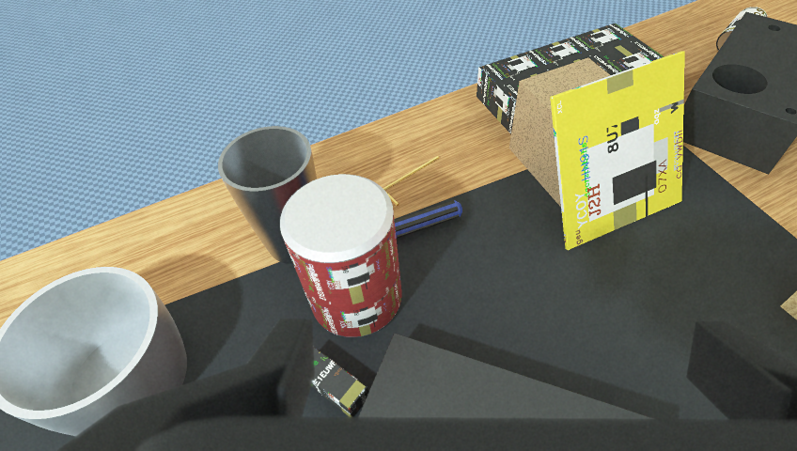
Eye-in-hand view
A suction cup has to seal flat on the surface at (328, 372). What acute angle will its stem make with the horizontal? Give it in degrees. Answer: 90
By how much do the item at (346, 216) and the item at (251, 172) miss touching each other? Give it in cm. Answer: 1.3
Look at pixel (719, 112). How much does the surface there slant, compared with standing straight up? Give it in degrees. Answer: 0
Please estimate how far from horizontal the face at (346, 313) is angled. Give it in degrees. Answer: 90
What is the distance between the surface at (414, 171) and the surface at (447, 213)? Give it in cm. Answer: 7.2
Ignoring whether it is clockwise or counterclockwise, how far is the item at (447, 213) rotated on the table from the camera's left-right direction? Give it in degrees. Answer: 21
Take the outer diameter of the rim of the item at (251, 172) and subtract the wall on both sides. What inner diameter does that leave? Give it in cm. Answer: 6.2
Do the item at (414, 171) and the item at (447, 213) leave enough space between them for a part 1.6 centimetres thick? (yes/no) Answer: Yes.
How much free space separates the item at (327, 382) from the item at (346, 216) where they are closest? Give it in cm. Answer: 2.0
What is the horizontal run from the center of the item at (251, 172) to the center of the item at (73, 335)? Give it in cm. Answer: 16.7
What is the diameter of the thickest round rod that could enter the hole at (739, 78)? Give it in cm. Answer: 4.6
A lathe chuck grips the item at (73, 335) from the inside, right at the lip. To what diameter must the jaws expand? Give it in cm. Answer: 9.5
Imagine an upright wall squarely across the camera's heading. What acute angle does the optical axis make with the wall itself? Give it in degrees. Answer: 39
